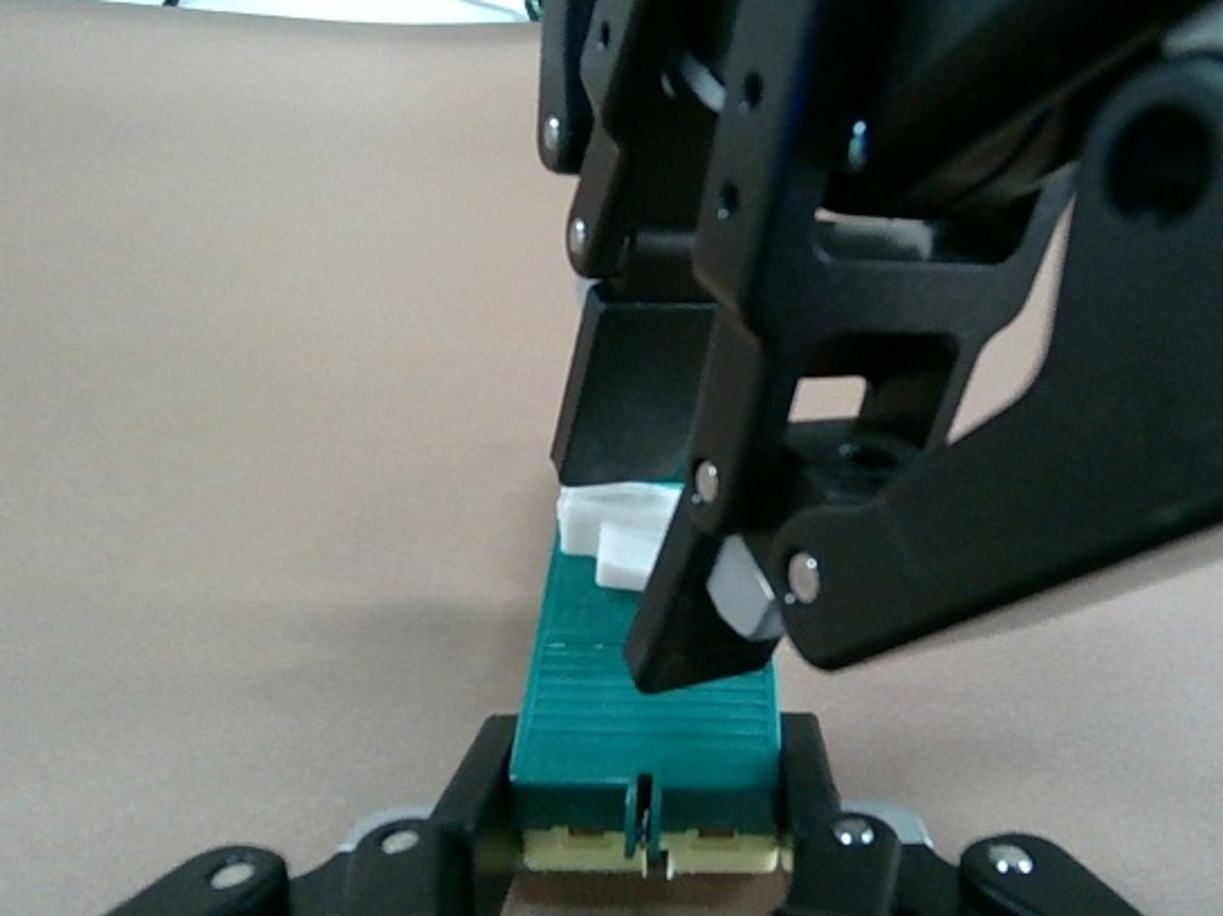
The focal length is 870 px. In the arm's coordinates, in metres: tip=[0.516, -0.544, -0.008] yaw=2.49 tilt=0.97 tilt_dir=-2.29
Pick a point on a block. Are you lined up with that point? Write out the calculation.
Block: pixel (638, 726)
Going straight down, the gripper lands at: (652, 763)
Error right in the image ≈ -0.003 m
Error up in the image ≈ -0.010 m (measured in the arm's xy plane; from this camera angle, the point appears above the landing spot)
Image right, in the arm's axes = (cos(yaw), sin(yaw)) = (cos(2.49), sin(2.49)) = (-0.795, 0.606)
Image up, in the arm's axes = (-sin(yaw), cos(yaw)) = (-0.606, -0.795)
Move = error right * image right + error up * image up = -0.003 * (-0.795, 0.606) + (-0.010) * (-0.606, -0.795) = (0.008, 0.006) m
Goal = tip + move = (0.516, -0.544) + (0.008, 0.006) = (0.524, -0.538) m
Length of the move = sqrt(0.008^2 + 0.006^2) = 0.010 m
Lined up (within 0.02 m)? 0.010 < 0.02, so yes
